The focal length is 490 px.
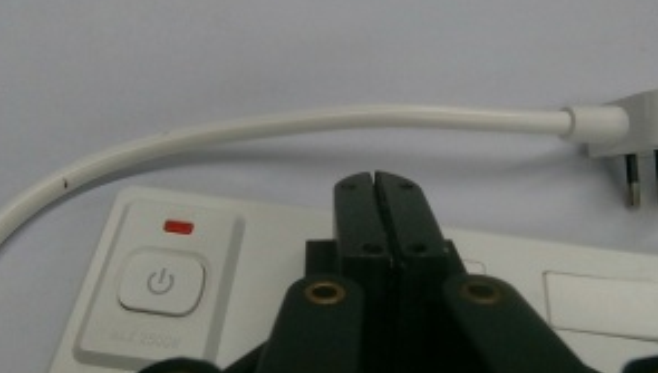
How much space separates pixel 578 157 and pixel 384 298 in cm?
12.1

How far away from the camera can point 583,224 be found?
154 millimetres

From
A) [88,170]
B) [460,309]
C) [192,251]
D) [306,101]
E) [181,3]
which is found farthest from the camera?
[181,3]

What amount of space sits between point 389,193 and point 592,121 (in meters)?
0.083

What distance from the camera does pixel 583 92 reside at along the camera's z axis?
18.3 cm

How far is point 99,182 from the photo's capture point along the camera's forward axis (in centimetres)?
14.8

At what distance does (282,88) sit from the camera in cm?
17.3

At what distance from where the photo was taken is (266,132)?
14.5 cm

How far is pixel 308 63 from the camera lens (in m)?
0.180

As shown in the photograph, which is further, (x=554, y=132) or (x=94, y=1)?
(x=94, y=1)

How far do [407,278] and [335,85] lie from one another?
113 mm

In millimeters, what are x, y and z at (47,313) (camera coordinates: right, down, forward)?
(-74, 34, 126)

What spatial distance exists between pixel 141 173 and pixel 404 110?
0.083m

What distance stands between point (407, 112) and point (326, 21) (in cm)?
7.3

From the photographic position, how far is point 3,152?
151mm

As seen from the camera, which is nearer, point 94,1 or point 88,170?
point 88,170

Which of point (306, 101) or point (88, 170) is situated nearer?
point (88, 170)

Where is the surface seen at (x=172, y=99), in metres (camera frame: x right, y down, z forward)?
(-0.054, -0.030, 0.167)

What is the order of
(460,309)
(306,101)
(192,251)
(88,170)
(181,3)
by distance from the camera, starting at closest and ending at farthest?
(460,309) → (192,251) → (88,170) → (306,101) → (181,3)

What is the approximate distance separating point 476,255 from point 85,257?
105 millimetres

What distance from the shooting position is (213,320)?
4.08 inches

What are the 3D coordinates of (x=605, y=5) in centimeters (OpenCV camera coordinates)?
(12.0, -7.9, 21.1)

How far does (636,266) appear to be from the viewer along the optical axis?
119 mm
